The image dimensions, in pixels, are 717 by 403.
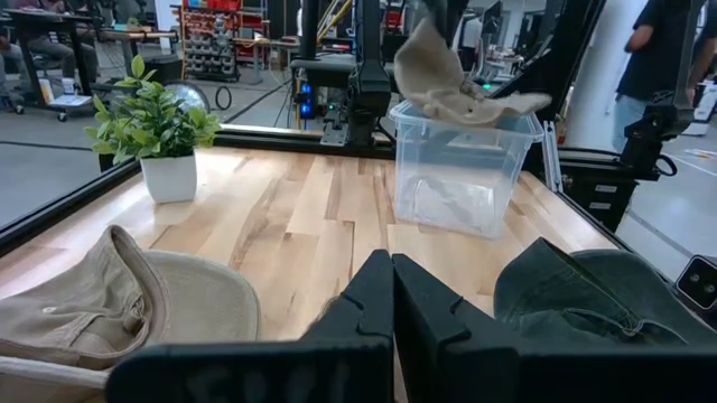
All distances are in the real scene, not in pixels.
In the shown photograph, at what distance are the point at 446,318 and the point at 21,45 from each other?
4.014 metres

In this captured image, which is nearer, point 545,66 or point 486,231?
point 486,231

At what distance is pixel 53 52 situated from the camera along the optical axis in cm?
291.8

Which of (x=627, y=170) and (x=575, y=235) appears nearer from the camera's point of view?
(x=575, y=235)

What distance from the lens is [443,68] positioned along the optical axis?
506 millimetres

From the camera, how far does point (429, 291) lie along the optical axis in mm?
79

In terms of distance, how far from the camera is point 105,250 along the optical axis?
31.4 centimetres

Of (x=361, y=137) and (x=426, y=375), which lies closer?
(x=426, y=375)

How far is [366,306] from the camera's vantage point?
0.234ft

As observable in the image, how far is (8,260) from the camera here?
34.8 centimetres

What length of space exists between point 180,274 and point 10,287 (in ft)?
0.512

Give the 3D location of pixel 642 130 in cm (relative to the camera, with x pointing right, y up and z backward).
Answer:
(53.0, 14.1, -67.7)

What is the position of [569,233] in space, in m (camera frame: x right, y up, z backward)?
(0.277, -0.038, -0.480)

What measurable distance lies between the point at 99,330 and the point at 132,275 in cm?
4.5

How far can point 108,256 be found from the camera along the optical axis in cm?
31.1

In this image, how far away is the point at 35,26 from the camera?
2.813 meters

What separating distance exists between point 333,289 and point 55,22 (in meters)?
3.787

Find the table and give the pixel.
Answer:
(325, 213)
